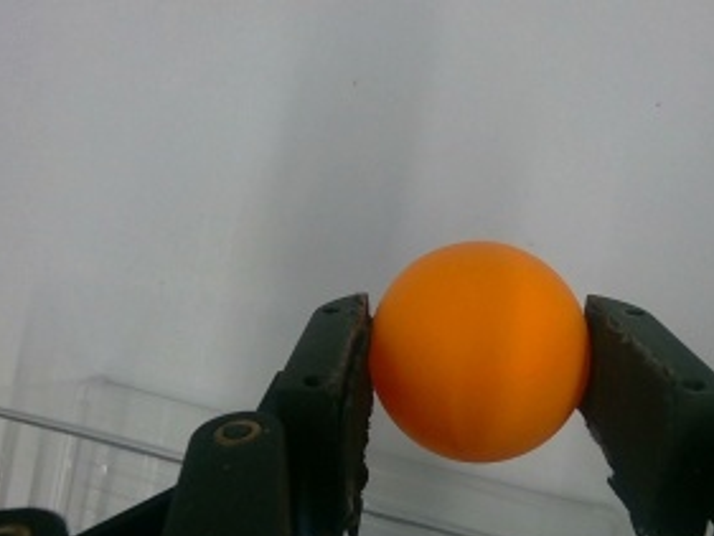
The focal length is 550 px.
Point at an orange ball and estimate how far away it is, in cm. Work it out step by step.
Position in the image: (478, 349)
Edges: (369, 351), (588, 351)
Apparent size = 588 − 369 = 219 px
Physical size ≈ 3.4 cm
Depth = focal length × physical size / apparent size = 550 × 3.4 / 219 = 8.5 cm
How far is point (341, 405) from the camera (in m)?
0.070
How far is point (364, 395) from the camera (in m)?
0.086
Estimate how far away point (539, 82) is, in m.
0.225
